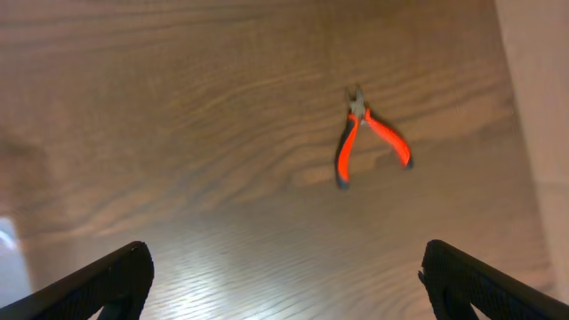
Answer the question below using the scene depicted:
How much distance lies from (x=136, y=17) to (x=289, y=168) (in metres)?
0.234

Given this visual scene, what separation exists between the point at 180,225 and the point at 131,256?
24.8 cm

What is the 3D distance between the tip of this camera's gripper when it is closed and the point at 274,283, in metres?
0.251

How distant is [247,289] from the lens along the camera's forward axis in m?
0.322

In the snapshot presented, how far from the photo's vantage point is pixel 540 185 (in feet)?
1.061

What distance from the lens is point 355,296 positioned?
1.071ft

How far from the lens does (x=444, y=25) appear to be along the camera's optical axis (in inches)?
12.66

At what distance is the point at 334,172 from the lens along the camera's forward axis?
0.322 m

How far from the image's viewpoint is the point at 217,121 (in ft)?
1.037

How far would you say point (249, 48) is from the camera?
0.315 m

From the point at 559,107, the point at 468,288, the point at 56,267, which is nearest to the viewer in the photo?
the point at 468,288

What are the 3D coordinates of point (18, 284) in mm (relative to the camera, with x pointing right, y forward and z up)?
(-289, 314, -138)

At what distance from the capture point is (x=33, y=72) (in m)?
0.308

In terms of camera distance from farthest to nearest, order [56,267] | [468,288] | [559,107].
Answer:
[56,267], [559,107], [468,288]

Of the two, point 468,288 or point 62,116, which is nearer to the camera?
point 468,288

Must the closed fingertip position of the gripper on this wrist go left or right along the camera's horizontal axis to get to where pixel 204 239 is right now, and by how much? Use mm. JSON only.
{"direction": "left", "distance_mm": 85}

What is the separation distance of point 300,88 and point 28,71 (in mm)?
294

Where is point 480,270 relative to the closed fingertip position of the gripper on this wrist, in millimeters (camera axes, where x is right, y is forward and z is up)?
(49, -25, 7)

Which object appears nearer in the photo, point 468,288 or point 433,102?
point 468,288

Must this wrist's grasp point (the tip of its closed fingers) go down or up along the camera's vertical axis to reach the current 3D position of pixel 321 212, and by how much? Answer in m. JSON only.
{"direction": "down", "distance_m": 0.025}

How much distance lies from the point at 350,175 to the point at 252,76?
6.07 inches

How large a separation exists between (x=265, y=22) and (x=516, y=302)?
12.57 inches

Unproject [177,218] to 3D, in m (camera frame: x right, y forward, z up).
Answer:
(-0.115, 0.318, -0.066)

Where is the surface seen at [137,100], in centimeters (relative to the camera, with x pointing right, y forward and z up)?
(-15.7, 31.3, 6.4)

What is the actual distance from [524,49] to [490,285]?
0.359 metres

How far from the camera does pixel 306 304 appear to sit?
0.325 m
